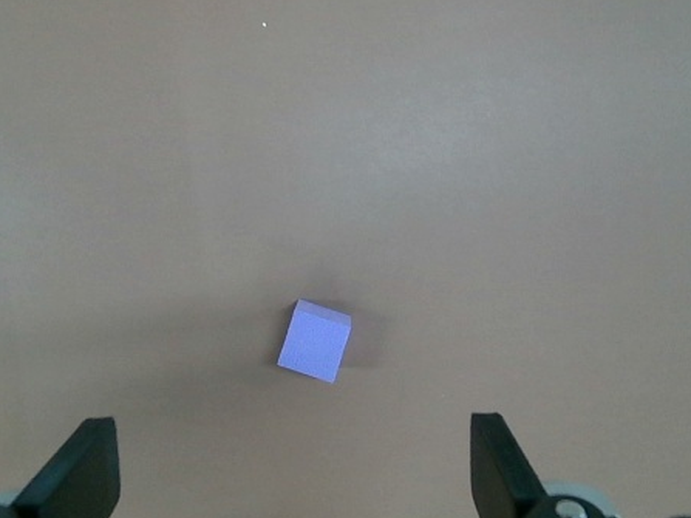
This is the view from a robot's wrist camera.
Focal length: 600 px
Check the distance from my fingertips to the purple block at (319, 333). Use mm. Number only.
440

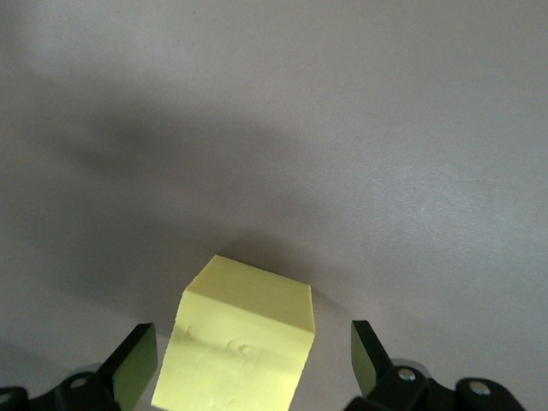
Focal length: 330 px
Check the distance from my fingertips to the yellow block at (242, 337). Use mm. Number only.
19

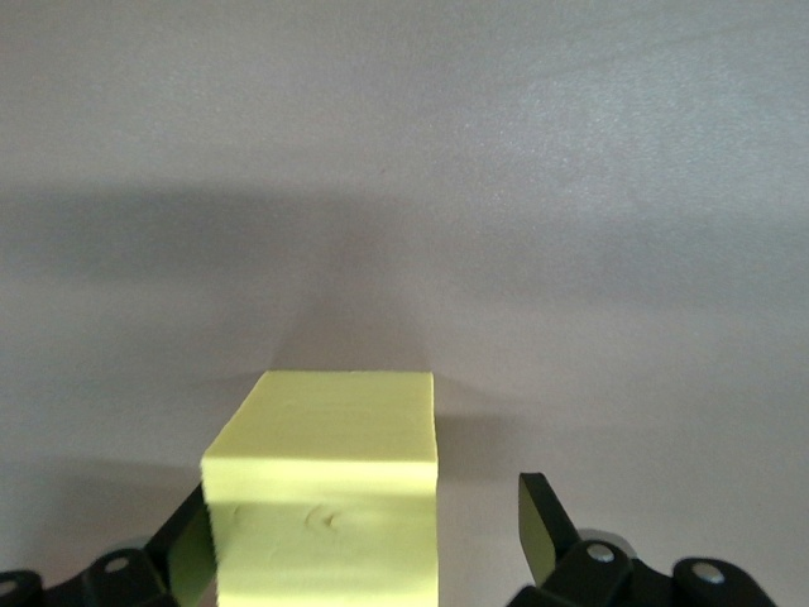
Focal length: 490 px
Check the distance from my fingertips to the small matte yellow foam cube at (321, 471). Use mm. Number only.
47

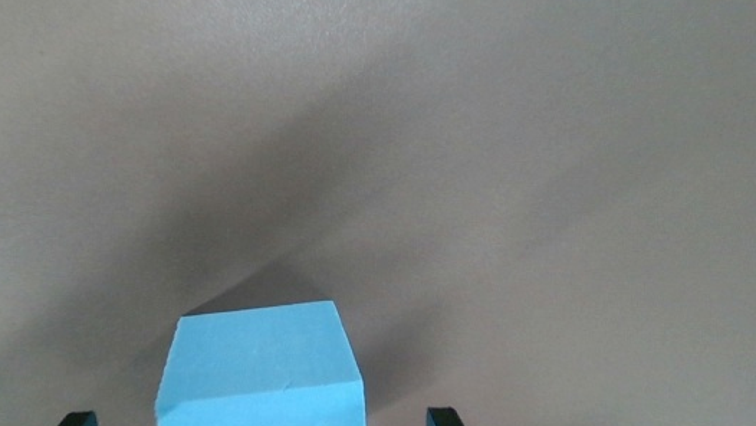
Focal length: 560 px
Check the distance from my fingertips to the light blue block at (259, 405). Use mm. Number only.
12

